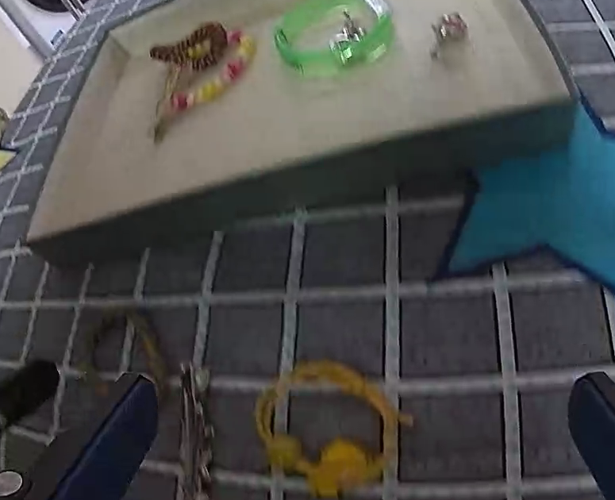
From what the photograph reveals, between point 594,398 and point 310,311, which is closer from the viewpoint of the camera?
point 594,398

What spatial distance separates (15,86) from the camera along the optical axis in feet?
3.182

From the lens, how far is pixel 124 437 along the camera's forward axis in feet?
0.306

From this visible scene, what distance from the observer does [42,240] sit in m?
0.238

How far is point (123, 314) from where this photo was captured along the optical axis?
0.771ft

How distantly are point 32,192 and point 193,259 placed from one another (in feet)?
0.611

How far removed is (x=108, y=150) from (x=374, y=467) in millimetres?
259

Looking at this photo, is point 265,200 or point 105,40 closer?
point 265,200

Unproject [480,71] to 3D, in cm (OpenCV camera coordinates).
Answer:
(8.8, -9.3, 23.0)

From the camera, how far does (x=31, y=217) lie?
253 millimetres

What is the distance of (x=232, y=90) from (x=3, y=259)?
0.202m

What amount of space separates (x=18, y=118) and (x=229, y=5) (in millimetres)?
240

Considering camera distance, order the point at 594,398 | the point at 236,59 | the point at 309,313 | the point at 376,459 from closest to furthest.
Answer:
the point at 594,398
the point at 376,459
the point at 309,313
the point at 236,59

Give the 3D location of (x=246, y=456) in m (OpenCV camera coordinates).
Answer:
(-0.025, 0.081, 0.179)

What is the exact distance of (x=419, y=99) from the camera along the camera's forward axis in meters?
0.234

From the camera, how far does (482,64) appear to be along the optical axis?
0.232 meters

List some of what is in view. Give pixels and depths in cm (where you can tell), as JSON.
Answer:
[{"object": "silver clip", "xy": [197, 436], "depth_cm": 18.5}, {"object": "braided rope bracelet", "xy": [121, 341]}, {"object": "shallow grey tray", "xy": [296, 182], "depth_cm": 20.8}, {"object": "green bangle", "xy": [332, 36]}, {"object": "pink-and-yellow bead bracelet", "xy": [217, 79]}, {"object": "yellow cord bracelet", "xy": [332, 432]}]

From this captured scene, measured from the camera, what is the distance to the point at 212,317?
21.5cm
